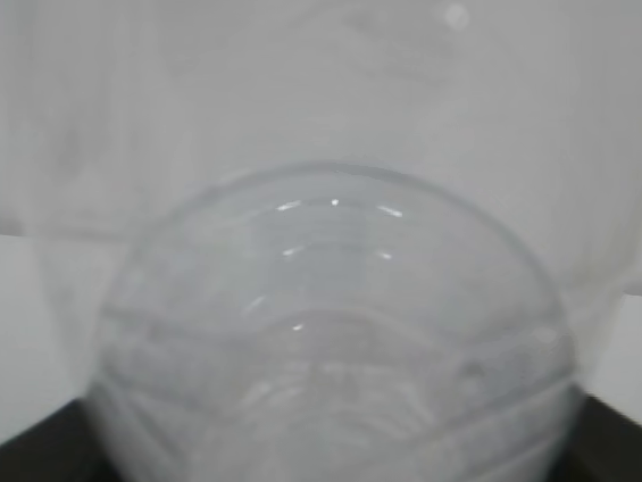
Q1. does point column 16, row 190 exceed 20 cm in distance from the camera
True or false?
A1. true

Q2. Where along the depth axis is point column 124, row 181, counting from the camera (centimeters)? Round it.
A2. ~38 cm

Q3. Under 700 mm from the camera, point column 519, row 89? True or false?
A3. true

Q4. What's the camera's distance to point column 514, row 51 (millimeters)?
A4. ~294 mm

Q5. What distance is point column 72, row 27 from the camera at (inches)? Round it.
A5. ~13 in

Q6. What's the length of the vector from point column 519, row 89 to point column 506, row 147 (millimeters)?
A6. ~36 mm

